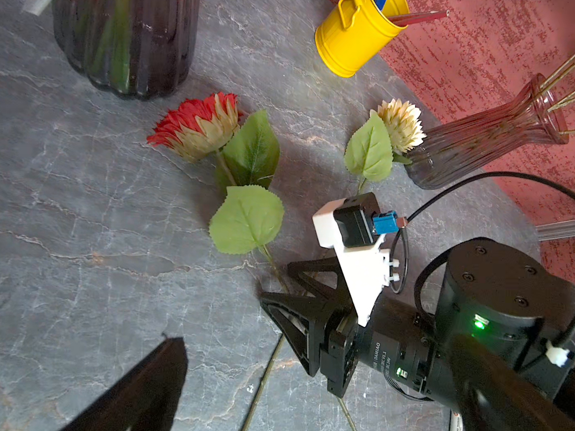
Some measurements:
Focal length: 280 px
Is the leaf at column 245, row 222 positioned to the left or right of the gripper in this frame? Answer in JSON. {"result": "left"}
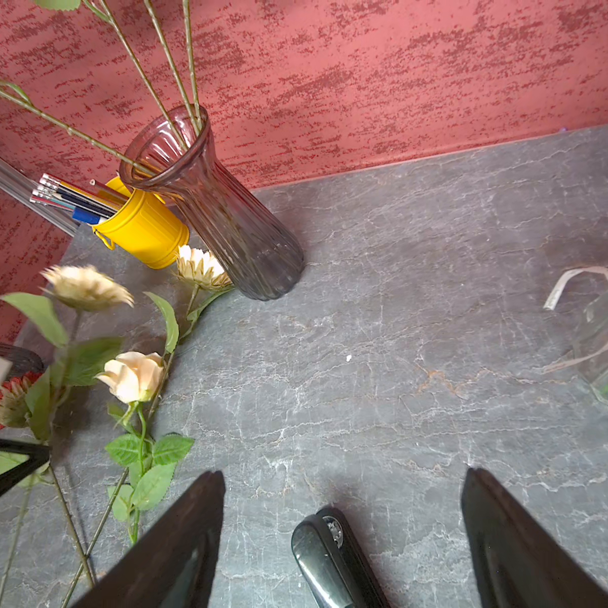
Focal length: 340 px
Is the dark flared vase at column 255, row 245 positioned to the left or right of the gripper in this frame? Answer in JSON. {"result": "left"}
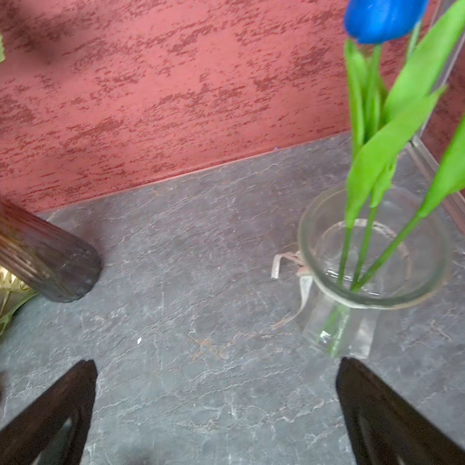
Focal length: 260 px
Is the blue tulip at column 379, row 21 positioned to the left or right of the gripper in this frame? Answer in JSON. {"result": "right"}
